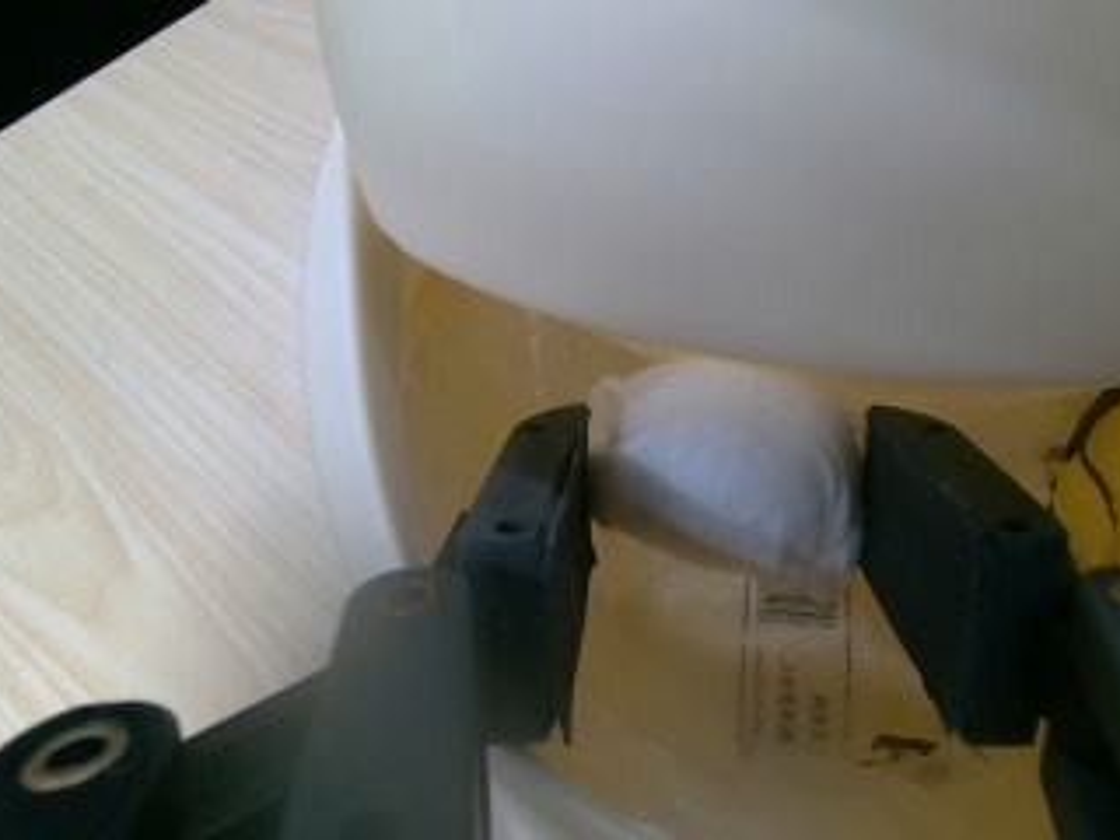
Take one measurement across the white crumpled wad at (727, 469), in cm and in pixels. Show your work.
Actual size ≈ 3.4 cm
Edges: (592, 447), (857, 491)
Size in the image = √((857 - 592)² + (491 - 447)²) = 269 px
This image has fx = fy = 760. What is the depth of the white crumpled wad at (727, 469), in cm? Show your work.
Distance from the camera = focal length · actual size / size in the image = 760 · 3.4 / 269 = 9.6 cm
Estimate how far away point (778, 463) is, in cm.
9.3
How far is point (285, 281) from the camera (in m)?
0.314
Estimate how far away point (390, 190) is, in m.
0.074
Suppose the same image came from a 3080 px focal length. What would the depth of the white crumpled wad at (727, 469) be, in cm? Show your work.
Distance from the camera = focal length · actual size / size in the image = 3080 · 3.4 / 269 = 38.9 cm
